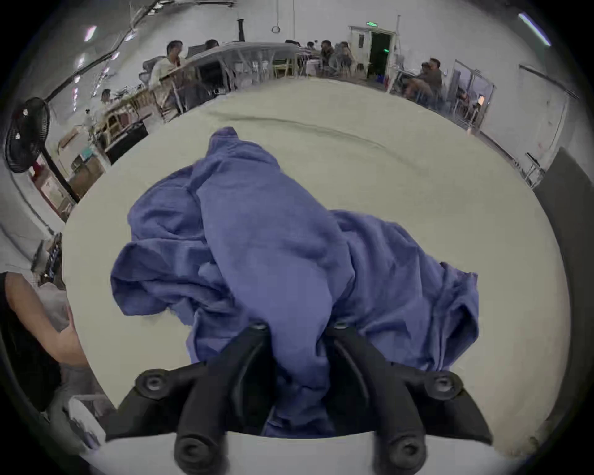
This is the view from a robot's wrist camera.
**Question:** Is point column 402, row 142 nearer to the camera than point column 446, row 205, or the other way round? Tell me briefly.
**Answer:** Point column 446, row 205 is closer.

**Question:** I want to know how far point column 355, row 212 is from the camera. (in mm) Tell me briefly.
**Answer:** I'd estimate 188 mm.

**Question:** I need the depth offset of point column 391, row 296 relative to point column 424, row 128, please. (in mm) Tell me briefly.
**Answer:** My estimate is -251 mm.

